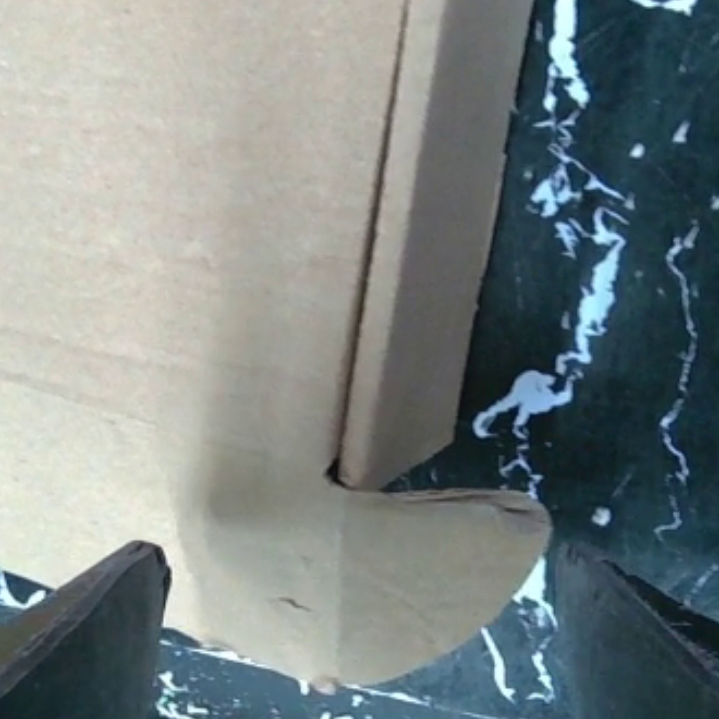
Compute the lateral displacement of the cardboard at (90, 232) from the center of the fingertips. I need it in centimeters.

left 4.9

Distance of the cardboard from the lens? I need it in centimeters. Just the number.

15.3

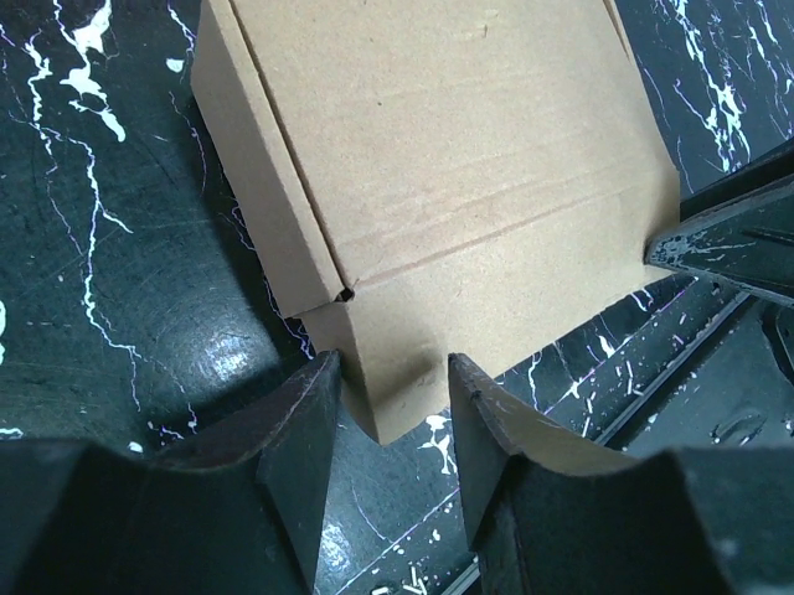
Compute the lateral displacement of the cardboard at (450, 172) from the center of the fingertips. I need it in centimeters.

right 1.8

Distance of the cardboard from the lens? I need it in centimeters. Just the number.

15.6

